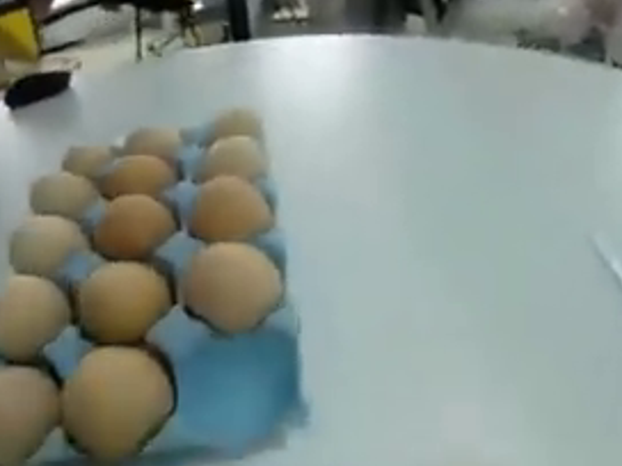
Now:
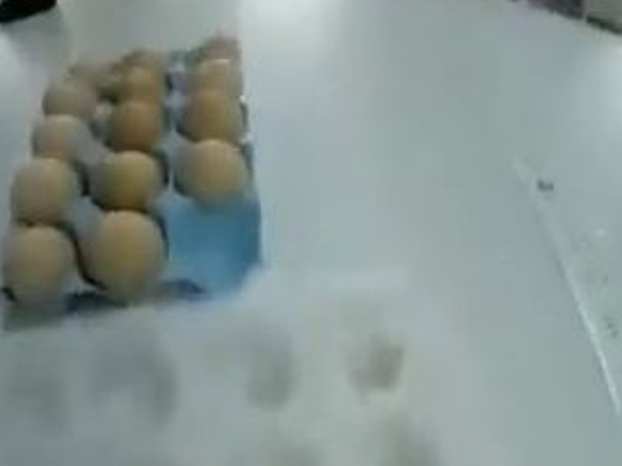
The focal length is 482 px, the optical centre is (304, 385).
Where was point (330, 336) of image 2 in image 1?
out of view
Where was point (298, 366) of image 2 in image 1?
out of view
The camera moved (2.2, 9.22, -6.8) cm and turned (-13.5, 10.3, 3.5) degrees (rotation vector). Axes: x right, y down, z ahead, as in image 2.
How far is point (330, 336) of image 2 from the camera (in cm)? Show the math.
In image 1: out of view, so can't triangulate
Estimated depth ≈ 21.1 cm
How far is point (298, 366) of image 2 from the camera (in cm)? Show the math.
In image 1: out of view, so can't triangulate
Estimated depth ≈ 20.7 cm
